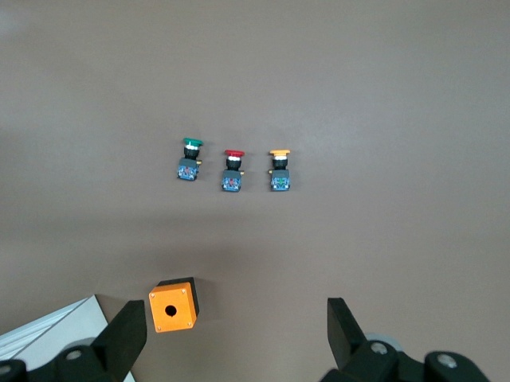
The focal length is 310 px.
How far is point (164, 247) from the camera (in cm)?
62.4
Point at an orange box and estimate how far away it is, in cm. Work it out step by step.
Pixel: (174, 302)
Opposite edges: (151, 309), (197, 301)
Size in the image = √((197 − 151)² + (309 − 301)²) = 47 px
Physical size ≈ 8.5 cm
Depth = focal length × physical size / size in the image = 310 × 8.5 / 47 = 56.1 cm
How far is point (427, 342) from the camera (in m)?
0.63
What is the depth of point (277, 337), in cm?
63.7
